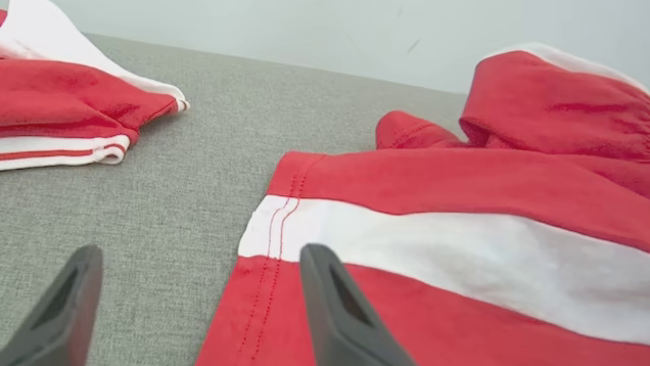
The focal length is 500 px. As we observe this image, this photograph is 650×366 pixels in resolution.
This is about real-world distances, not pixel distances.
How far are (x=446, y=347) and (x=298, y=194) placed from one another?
87 mm

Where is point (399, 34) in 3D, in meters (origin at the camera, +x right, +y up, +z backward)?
(0.083, 0.176, -0.645)

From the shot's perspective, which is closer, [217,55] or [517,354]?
[517,354]

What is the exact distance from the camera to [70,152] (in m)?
0.216

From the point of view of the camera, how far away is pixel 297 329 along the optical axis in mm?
172

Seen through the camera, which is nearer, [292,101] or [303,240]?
[303,240]

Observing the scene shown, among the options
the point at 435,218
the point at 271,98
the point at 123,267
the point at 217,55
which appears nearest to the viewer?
the point at 123,267

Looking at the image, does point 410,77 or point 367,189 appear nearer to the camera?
point 367,189

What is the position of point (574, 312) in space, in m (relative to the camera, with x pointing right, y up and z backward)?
(0.089, -0.048, -0.206)

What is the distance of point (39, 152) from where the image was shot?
0.209 m

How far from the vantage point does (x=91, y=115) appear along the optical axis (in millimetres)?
226

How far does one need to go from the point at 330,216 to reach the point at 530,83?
12.2cm

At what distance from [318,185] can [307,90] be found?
0.535 ft

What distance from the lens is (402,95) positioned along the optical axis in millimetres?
423

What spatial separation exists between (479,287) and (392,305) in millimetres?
35

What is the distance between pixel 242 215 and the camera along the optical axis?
8.97 inches

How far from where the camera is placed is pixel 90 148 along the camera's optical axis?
0.222 metres

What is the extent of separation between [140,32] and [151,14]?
2.4cm

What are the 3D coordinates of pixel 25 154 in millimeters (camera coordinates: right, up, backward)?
(-135, 14, -205)

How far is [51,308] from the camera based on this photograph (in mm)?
78

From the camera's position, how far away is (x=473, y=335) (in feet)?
0.618

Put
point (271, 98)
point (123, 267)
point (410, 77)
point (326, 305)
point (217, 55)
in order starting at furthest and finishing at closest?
point (410, 77), point (217, 55), point (271, 98), point (123, 267), point (326, 305)

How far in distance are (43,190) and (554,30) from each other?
0.654 meters
